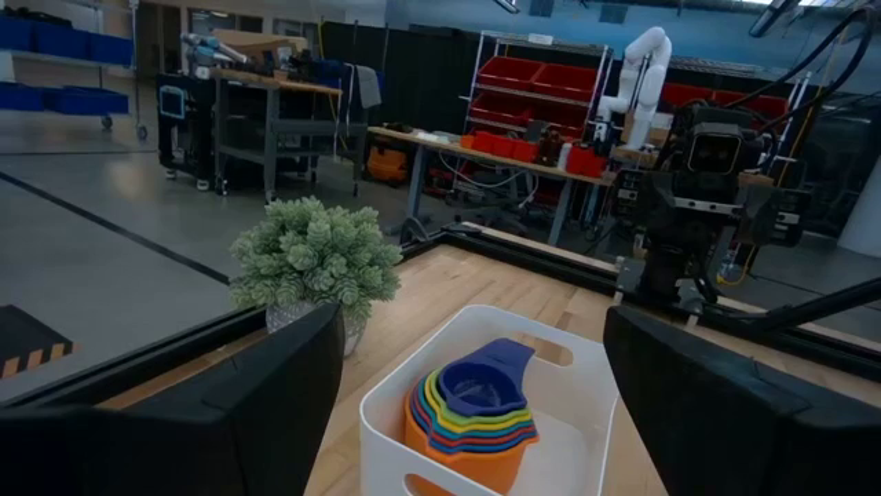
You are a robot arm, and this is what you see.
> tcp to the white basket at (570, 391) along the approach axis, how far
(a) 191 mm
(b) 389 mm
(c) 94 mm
(a) 191 mm
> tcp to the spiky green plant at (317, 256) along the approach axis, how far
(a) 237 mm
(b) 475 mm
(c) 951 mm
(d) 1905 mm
(a) 237 mm
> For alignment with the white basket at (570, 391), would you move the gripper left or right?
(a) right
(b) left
(a) right
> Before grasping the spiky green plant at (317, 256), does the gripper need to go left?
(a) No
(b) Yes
(b) Yes
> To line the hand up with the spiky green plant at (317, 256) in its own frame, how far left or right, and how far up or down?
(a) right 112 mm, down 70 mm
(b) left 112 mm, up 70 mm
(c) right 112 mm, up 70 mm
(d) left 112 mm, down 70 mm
(d) left 112 mm, down 70 mm
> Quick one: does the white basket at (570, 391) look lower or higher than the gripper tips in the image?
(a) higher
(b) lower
(b) lower
